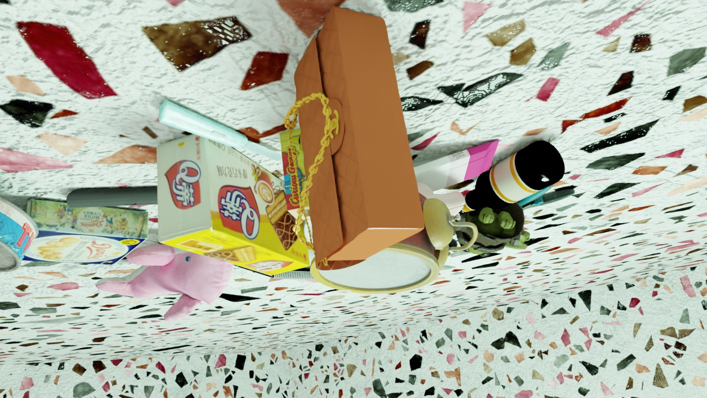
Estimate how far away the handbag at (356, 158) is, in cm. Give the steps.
Opposite edges: (337, 6), (367, 258)
Real size ≈ 19.6 cm
Size in the image = sqrt((367 - 337)^2 + (258 - 6)^2) = 254 px
Focal length ≈ 510 px
Depth = focal length * real size / size in the image = 510 * 19.6 / 254 = 39.4 cm
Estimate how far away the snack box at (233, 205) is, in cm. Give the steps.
Opposite edges: (158, 205), (307, 249)
Real size ≈ 18.5 cm
Size in the image = sqrt((307 - 158)^2 + (249 - 205)^2) = 155 px
Depth = focal length * real size / size in the image = 510 * 18.5 / 155 = 60.9 cm
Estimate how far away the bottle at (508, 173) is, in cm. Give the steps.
Opposite edges: (462, 210), (559, 152)
Real size ≈ 15.8 cm
Size in the image = sqrt((559 - 462)^2 + (210 - 152)^2) = 113 px
Depth = focal length * real size / size in the image = 510 * 15.8 / 113 = 71.3 cm
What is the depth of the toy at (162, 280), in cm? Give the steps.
Opposite edges: (96, 287), (232, 268)
Real size ≈ 22.2 cm
Size in the image = sqrt((232 - 96)^2 + (287 - 268)^2) = 137 px
Depth = focal length * real size / size in the image = 510 * 22.2 / 137 = 82.6 cm
